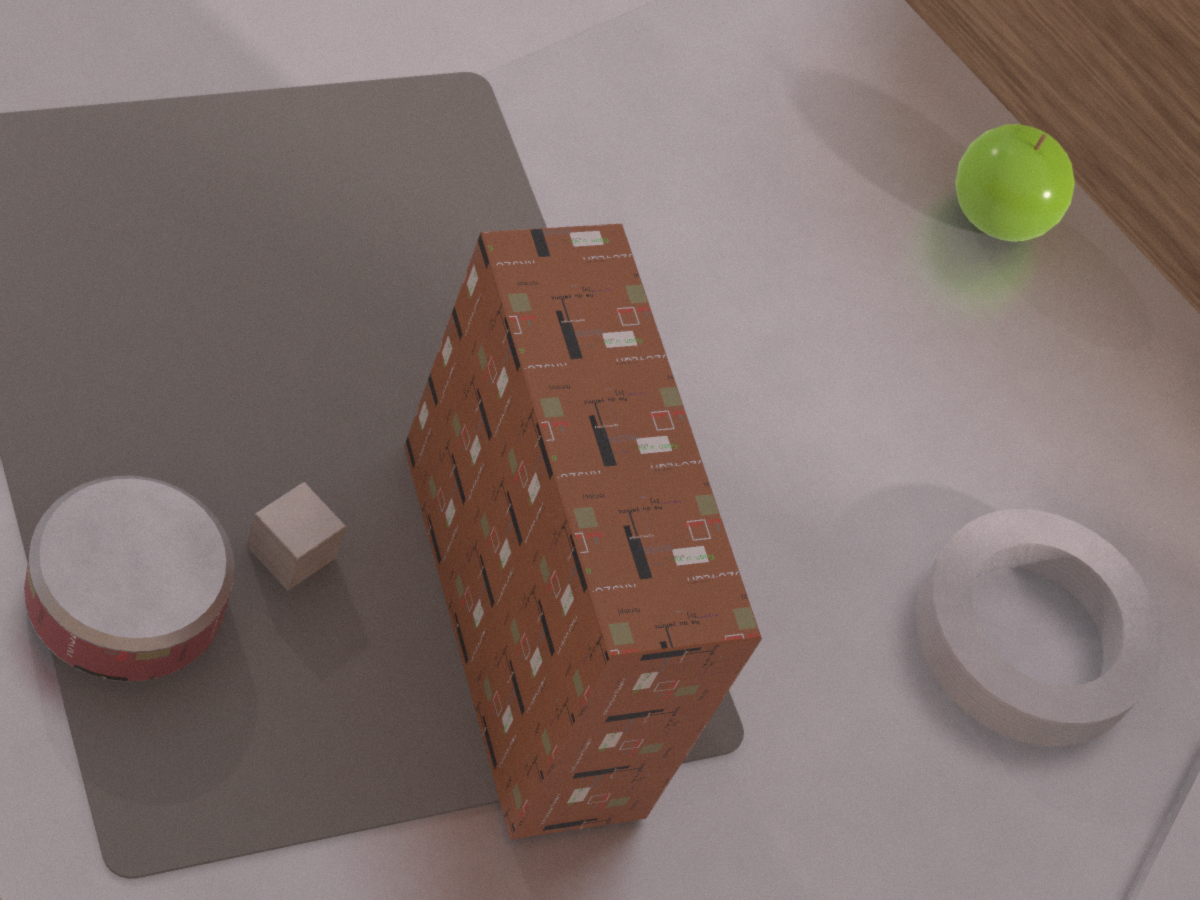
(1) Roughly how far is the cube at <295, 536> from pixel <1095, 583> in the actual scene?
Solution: approx. 38.5 cm
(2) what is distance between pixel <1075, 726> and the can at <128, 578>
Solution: approx. 43.1 cm
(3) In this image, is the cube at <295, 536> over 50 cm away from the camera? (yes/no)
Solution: yes
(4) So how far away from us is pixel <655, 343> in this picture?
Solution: approx. 101.2 cm
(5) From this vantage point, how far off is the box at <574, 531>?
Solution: approx. 95.2 cm
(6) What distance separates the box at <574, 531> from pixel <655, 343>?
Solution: approx. 10.0 cm
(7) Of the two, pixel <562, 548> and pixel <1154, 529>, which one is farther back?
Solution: pixel <1154, 529>
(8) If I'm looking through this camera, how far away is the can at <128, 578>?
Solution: approx. 103.8 cm
